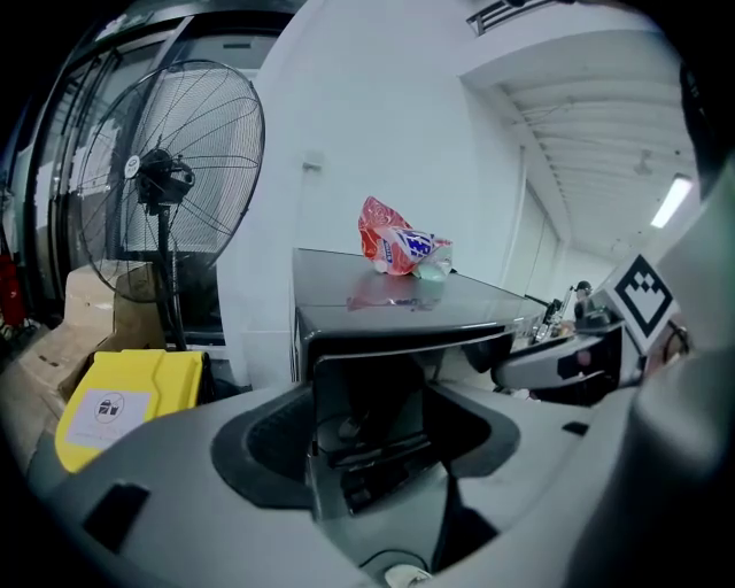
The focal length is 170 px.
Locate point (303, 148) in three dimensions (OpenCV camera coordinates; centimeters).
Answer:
(-29.0, -64.8, 60.6)

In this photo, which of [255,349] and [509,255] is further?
[509,255]

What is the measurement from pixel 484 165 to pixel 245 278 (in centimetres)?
179.9

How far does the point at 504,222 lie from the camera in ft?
4.506

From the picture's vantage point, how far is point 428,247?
32.9 centimetres

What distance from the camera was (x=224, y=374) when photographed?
2.761 feet

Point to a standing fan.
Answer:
[173,185]

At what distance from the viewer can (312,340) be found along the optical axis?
9.2 cm

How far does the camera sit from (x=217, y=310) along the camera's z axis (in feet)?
3.455

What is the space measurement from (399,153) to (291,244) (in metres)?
0.745

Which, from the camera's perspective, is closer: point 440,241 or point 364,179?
point 440,241

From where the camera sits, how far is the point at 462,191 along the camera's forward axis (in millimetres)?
1031

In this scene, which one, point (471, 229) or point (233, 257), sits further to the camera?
point (471, 229)

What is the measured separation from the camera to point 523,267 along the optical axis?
5.867ft

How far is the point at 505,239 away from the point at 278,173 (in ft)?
6.526

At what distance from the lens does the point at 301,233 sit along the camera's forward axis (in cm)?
74.1

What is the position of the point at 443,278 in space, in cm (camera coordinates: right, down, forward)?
(15.8, -3.4, 34.8)

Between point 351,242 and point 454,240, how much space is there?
76.4cm
